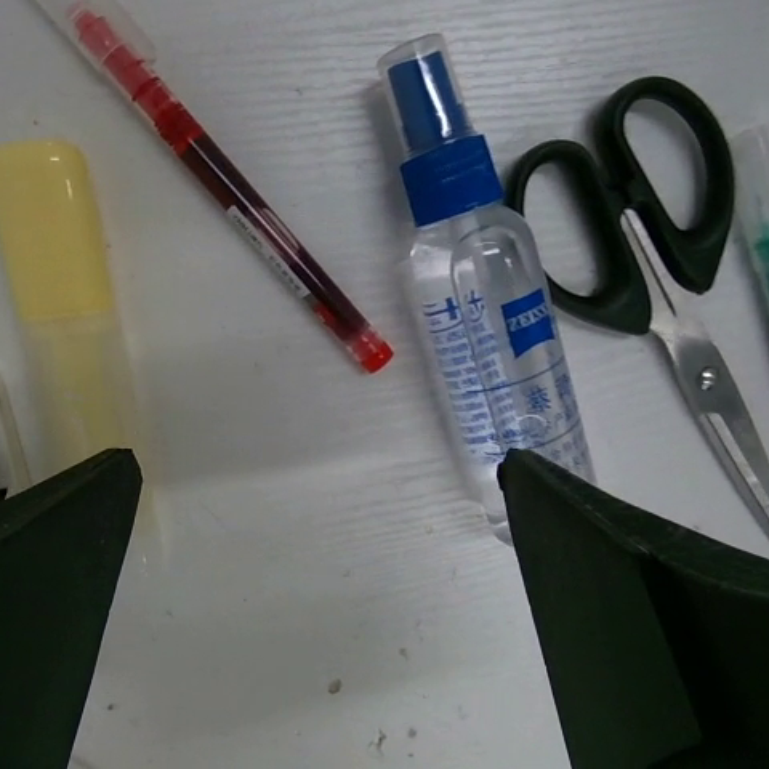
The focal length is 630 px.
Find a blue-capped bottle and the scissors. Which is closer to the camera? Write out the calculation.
Blue-capped bottle: pixel (476, 281), depth ≈ 15.0 cm
Scissors: pixel (648, 257), depth ≈ 17.5 cm
Compare the depths: 15.0 < 17.5
Closer: blue-capped bottle
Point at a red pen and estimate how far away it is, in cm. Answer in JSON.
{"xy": [95, 24], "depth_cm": 15.0}
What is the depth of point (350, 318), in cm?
17.0
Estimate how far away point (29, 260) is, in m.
0.149
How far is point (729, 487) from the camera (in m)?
0.199
